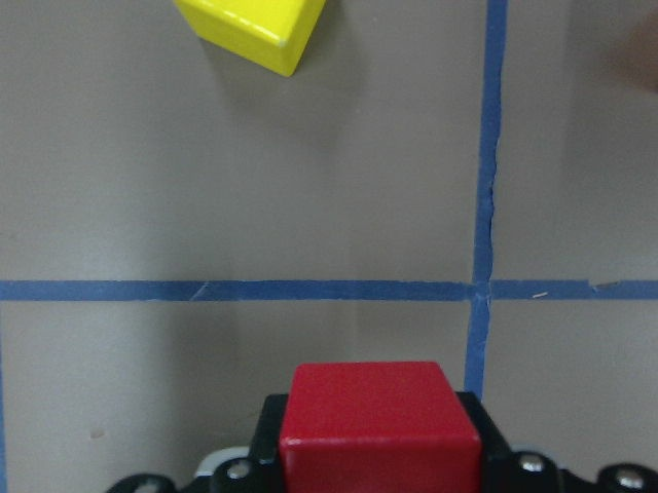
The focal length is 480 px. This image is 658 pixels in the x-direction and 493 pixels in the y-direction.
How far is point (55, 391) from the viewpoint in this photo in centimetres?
22.9

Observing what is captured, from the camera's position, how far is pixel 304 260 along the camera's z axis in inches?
8.92

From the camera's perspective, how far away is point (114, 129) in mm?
218

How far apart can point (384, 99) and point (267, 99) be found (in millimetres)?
54

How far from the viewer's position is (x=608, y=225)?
230 mm

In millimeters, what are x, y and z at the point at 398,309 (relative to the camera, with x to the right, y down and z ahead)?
(31, 31, 230)

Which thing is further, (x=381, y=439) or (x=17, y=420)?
(x=17, y=420)

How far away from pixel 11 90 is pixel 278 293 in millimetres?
152

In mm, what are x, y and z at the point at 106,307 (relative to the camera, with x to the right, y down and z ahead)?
(-108, 29, 226)

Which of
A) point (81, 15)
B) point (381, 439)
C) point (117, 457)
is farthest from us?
point (117, 457)

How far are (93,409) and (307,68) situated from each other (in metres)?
0.193

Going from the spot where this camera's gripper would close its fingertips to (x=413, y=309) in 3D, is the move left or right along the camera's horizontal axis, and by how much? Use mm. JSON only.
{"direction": "right", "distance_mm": 27}

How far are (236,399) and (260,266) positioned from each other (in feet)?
0.219

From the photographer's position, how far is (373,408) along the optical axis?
0.423 feet

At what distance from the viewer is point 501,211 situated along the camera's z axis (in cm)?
22.7

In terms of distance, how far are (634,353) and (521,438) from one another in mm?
70

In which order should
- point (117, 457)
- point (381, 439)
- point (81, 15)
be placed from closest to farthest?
point (381, 439) → point (81, 15) → point (117, 457)

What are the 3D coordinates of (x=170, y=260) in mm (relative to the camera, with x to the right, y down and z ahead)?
(-77, 7, 225)

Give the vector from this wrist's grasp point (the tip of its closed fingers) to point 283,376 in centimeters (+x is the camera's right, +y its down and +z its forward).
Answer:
(-3.6, 0.5, 7.2)

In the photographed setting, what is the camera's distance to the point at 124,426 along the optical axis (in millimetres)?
232

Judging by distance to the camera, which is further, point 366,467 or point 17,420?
point 17,420

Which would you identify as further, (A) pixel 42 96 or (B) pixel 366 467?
(A) pixel 42 96

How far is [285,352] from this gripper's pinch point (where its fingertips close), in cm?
7.9

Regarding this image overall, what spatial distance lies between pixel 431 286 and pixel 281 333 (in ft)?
0.249

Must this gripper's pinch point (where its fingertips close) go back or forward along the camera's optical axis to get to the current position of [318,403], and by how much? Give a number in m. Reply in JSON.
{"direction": "back", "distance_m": 0.028}

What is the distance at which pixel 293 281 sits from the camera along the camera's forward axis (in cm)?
22.8

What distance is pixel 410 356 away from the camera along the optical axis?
233mm
